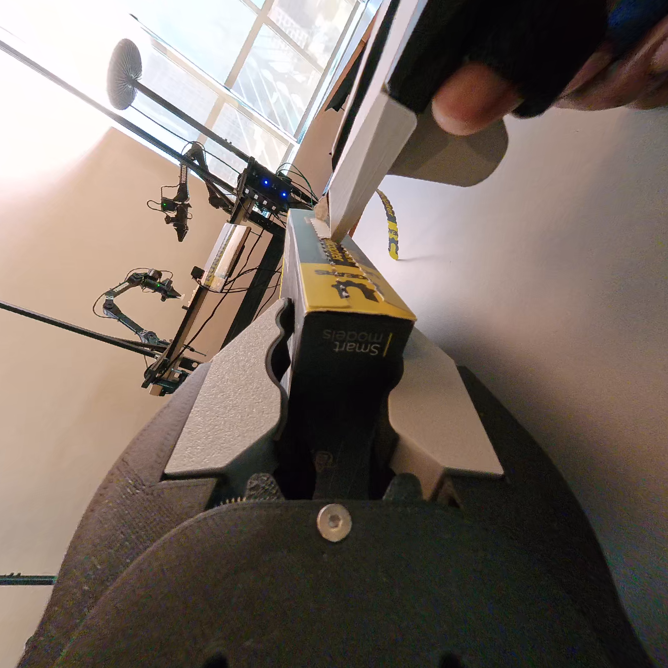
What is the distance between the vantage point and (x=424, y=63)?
7.8 cm

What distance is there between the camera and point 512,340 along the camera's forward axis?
0.134m

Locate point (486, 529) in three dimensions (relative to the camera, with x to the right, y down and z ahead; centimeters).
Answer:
(2.7, 3.5, 5.0)

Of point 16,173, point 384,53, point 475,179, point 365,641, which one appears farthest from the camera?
point 16,173

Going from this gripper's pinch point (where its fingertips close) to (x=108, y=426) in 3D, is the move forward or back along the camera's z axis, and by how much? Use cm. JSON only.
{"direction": "forward", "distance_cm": 200.6}

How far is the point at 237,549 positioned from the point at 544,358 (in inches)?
5.14

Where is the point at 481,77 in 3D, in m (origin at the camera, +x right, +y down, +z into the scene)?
(0.041, -0.071, 0.078)

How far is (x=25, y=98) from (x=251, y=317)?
197.2 centimetres

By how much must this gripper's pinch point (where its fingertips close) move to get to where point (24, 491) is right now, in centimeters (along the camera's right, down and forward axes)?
(-220.3, 113.5, 184.0)

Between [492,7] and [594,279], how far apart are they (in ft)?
0.328

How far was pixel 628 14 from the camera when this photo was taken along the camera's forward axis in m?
0.087

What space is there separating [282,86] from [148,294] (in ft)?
7.174

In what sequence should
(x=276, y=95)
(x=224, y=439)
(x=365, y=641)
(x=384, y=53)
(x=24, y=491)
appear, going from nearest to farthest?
(x=365, y=641)
(x=224, y=439)
(x=384, y=53)
(x=24, y=491)
(x=276, y=95)

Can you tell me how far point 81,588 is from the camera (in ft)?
0.151

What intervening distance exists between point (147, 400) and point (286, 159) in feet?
7.903

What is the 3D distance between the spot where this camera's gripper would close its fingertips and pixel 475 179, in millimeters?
84

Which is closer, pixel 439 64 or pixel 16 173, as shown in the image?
pixel 439 64

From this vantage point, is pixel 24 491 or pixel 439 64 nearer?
pixel 439 64

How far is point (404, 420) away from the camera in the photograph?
0.074 metres

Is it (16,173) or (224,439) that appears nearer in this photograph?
(224,439)

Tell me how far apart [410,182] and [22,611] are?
3.654m

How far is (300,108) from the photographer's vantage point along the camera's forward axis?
8.509 ft

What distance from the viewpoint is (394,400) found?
0.079m

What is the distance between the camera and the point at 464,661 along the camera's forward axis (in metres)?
0.037

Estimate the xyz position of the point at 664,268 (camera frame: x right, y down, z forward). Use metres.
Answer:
(0.116, -0.023, 0.098)

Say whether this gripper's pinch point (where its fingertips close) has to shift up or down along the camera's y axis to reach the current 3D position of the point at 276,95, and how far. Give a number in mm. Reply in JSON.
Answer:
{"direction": "up", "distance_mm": 2121}

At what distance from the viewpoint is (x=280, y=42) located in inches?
97.36
